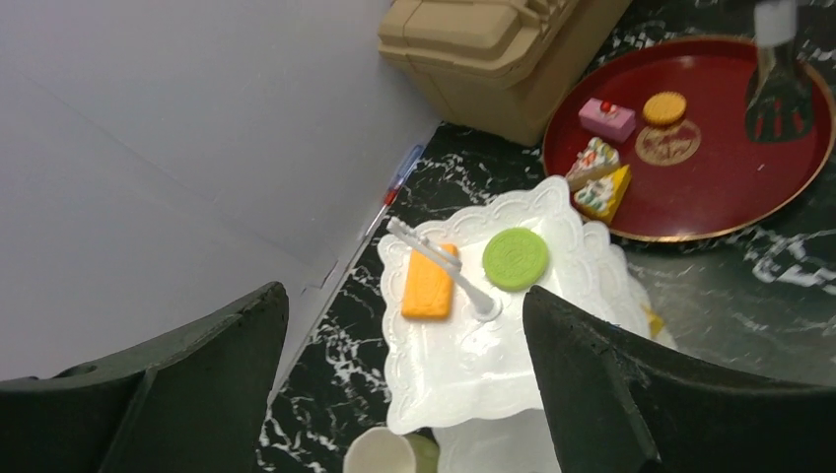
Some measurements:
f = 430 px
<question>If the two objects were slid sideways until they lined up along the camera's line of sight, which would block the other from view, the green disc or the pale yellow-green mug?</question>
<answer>The green disc</answer>
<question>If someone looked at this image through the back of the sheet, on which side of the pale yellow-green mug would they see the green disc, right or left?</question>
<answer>Left</answer>
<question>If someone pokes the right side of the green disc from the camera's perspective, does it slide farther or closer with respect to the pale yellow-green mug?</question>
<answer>Closer</answer>
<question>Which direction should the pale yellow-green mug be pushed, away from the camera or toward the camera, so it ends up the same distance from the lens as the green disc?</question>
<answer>Toward the camera</answer>
